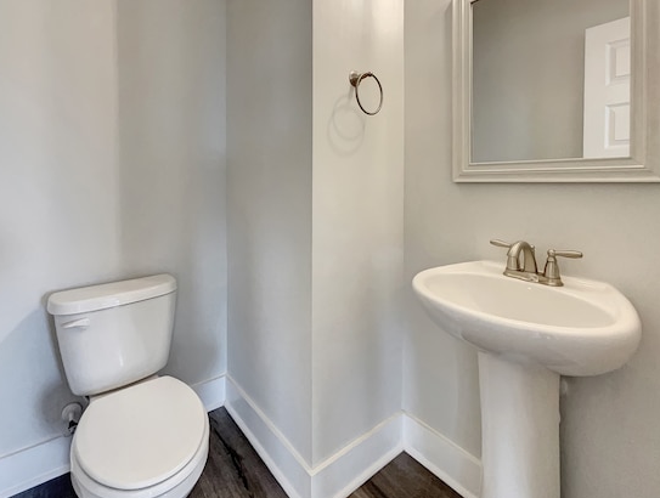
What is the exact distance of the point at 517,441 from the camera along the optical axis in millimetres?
1051

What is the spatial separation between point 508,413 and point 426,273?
0.44 metres

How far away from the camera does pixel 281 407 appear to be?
147 centimetres

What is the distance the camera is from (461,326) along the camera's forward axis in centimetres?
89

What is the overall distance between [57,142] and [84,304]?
63 cm

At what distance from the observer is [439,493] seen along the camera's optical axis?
4.74ft

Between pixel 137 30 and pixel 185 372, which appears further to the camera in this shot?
pixel 185 372

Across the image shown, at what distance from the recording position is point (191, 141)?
64.9 inches

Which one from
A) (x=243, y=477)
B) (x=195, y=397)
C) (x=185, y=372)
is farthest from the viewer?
(x=185, y=372)

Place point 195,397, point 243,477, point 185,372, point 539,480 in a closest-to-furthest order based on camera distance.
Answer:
point 539,480 < point 195,397 < point 243,477 < point 185,372

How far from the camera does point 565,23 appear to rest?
3.60 ft

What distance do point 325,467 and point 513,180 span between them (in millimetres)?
1207

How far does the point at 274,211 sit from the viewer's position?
1.41 m

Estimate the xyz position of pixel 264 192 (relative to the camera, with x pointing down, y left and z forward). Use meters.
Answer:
(-0.24, 0.27, 1.46)

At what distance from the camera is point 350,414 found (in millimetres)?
1437

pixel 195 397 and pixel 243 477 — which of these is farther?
pixel 243 477

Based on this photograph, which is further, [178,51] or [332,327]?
[178,51]

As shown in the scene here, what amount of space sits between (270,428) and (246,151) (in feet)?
3.94

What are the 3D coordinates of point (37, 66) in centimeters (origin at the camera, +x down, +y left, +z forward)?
(-67, 108, 124)

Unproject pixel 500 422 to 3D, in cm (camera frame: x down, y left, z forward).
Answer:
(49, -48, 107)

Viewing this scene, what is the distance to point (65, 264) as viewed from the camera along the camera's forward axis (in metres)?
1.37

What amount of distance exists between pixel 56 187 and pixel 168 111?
1.84 ft

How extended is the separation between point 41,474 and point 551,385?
1860 millimetres
